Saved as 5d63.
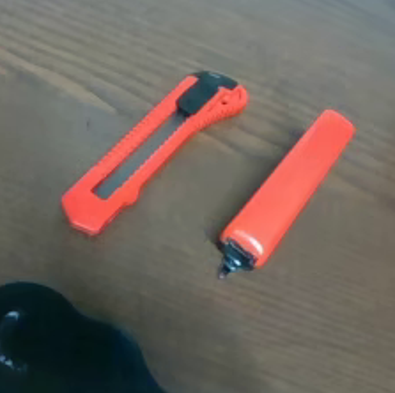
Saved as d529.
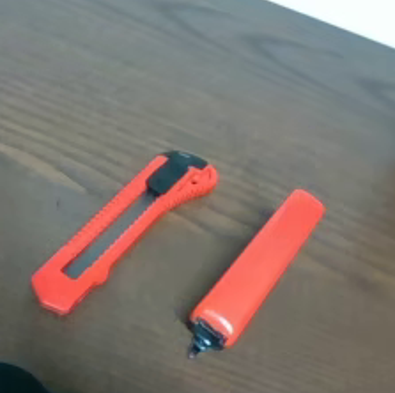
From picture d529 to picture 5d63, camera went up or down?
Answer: down
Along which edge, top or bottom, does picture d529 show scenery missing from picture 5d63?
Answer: top
